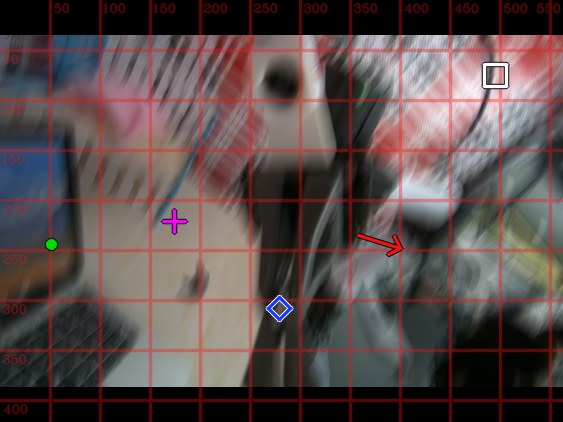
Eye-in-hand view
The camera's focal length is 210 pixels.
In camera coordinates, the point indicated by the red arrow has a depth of 43.2 cm.
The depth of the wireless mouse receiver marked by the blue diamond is 9.3 cm.
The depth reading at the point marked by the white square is 56.8 cm.
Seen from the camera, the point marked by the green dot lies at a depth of 24.6 cm.
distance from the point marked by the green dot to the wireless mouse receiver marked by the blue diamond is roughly 31.4 cm
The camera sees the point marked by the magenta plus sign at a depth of 49.5 cm.
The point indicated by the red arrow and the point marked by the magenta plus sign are 50.3 cm apart.
